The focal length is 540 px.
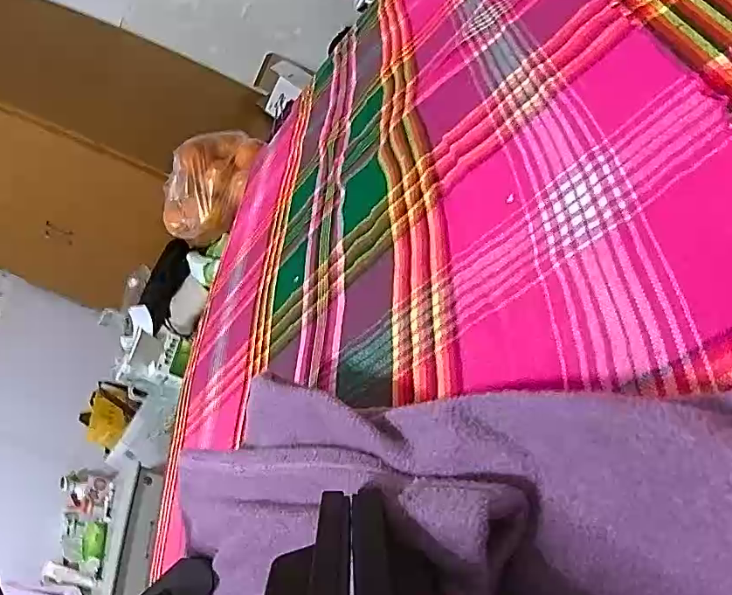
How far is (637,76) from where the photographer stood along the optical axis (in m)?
0.130

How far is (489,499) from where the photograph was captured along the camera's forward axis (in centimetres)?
9.7

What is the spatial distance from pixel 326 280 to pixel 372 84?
154 millimetres

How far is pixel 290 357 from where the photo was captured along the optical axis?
0.261 meters

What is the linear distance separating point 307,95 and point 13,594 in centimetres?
152.7

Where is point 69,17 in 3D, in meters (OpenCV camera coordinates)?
(-0.959, -0.964, 1.406)

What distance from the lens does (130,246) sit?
61.85 inches

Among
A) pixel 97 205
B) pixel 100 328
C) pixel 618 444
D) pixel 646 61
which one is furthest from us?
pixel 100 328

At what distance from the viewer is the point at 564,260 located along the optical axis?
128mm

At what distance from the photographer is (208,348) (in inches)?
16.27

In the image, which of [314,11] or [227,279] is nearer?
[227,279]

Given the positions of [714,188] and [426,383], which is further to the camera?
[426,383]

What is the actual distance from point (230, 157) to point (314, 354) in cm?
100.5

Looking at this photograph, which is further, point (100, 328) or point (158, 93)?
point (100, 328)

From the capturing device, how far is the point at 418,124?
0.238 metres

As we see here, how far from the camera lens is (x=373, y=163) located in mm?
266

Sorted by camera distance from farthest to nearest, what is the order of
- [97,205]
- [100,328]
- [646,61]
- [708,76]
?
[100,328] > [97,205] > [646,61] > [708,76]

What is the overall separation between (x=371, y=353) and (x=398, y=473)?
72 mm

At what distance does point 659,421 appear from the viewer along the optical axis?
7.9cm

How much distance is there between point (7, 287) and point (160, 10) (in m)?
1.144

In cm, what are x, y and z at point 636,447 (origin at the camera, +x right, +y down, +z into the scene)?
(4.7, 2.5, 8.1)

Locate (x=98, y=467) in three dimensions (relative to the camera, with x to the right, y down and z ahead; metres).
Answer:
(-0.920, 0.561, 1.604)

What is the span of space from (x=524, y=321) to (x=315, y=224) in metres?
0.196
